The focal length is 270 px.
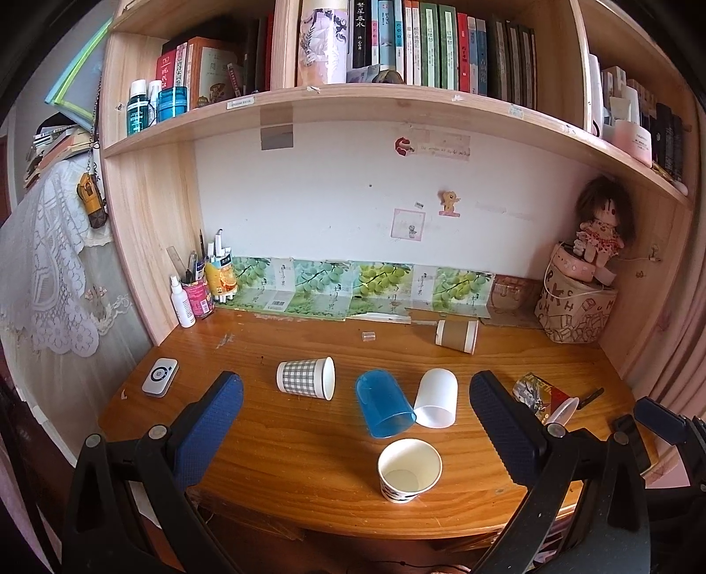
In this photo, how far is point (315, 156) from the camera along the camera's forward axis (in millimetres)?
555

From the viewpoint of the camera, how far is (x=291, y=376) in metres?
0.42

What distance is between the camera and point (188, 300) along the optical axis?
582 millimetres

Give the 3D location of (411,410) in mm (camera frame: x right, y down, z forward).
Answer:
(83, 166, 361)

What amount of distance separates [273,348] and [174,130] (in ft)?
1.51

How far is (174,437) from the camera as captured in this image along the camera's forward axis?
0.06 meters

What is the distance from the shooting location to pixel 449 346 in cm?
53.5

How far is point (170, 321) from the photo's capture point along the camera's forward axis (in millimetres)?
566

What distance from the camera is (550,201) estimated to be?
0.52 m

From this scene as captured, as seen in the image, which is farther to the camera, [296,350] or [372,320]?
[372,320]

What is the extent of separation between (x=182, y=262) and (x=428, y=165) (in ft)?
2.02

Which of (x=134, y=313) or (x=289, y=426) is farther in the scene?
(x=134, y=313)

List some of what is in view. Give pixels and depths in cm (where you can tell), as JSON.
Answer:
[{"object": "white paper cup", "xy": [409, 470], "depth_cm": 31.3}, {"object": "checked paper cup", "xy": [305, 378], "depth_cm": 41.1}, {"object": "blue plastic cup", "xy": [384, 409], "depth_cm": 35.9}, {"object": "clear lid", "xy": [563, 411]}, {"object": "brown cup", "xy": [457, 336], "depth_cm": 51.5}, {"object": "wooden desk", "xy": [283, 459], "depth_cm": 33.6}]

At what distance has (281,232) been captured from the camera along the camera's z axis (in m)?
0.66

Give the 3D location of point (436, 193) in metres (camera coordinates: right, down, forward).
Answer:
(0.187, -0.229, 0.563)

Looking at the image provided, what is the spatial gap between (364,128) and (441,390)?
0.53 m

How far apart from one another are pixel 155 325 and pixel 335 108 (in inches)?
23.12

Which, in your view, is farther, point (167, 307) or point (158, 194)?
point (167, 307)
